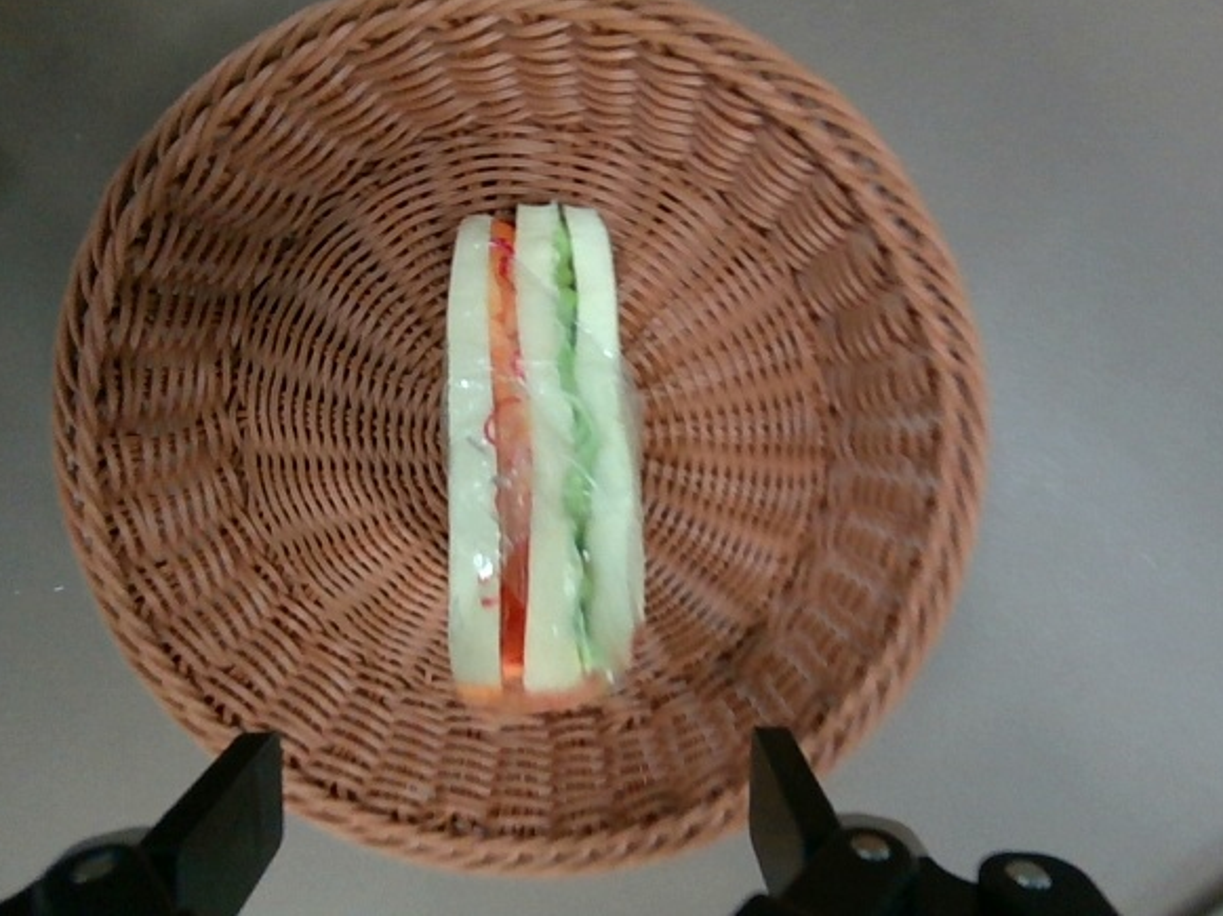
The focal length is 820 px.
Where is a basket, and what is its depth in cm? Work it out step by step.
Location: (205, 390)
Opposite edges: (123, 652), (909, 187)
Apparent span = √((909 - 123)² + (652 - 187)²) = 913 px
Actual span ≈ 29.2 cm
Distance from the camera = focal length · actual span / apparent span = 820 · 29.2 / 913 = 26.2 cm
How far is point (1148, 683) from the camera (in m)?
0.332
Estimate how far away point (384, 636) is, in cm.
31.2
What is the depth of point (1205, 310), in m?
0.303
